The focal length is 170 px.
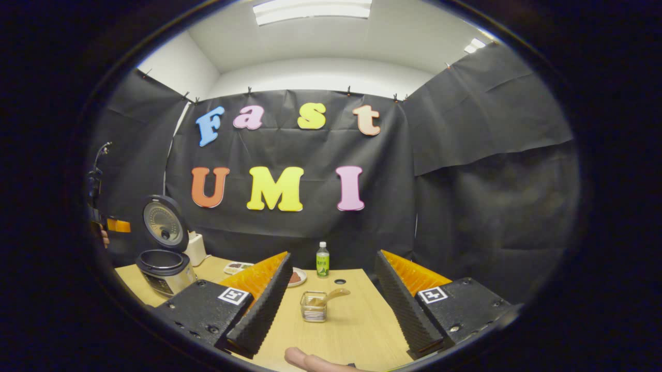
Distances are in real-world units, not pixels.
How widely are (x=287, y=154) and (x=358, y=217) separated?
652 millimetres

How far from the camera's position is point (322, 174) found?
3.471 feet

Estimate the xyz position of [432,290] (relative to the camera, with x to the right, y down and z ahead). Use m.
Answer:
(0.057, 0.065, 0.065)

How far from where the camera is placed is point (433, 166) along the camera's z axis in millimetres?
866

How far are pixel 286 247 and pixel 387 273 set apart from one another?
0.95 meters

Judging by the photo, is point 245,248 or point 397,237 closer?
point 245,248

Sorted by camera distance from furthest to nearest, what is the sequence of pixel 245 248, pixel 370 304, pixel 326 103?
1. pixel 326 103
2. pixel 245 248
3. pixel 370 304

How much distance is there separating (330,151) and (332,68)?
1.23 meters

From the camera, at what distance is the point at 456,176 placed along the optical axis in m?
0.70

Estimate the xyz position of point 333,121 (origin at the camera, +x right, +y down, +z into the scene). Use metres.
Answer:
(0.017, -0.555, 1.120)

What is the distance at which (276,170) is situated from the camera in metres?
1.02

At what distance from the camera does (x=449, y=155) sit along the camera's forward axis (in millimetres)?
737

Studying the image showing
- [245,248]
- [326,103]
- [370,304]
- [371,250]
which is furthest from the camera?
[326,103]

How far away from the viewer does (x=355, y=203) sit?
1.04m

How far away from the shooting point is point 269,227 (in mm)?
954

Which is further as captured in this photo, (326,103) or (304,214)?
(326,103)

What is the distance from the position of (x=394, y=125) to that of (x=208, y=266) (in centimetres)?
163.3

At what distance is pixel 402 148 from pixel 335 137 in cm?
49.3

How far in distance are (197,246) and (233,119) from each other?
1021 mm

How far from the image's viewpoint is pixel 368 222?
104.9 centimetres

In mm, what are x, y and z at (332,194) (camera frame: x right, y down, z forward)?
(8, 38, 1041)

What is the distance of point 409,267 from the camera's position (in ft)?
0.35

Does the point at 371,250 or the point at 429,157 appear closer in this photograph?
the point at 429,157
